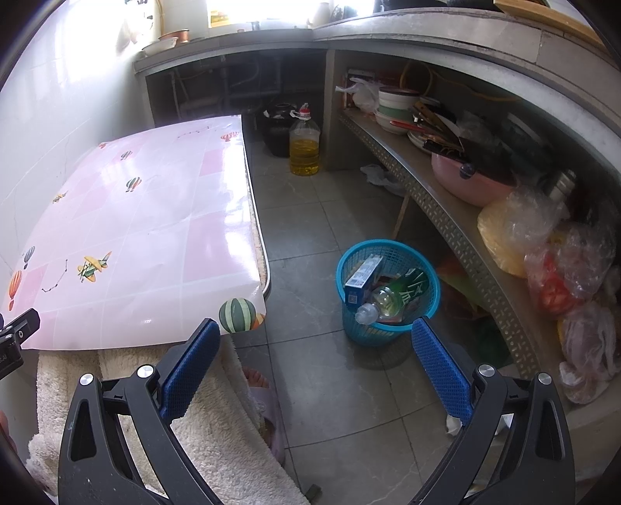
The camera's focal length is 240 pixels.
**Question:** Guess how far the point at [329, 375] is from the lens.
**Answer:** 59.2 cm.

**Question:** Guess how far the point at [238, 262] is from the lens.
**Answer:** 21.1 cm.

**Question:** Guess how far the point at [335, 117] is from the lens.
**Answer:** 98.8 cm.

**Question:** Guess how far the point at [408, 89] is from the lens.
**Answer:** 69.9 cm.

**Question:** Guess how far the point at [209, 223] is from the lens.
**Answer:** 24.6 cm.

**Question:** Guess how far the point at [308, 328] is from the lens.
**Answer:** 68.0 cm.

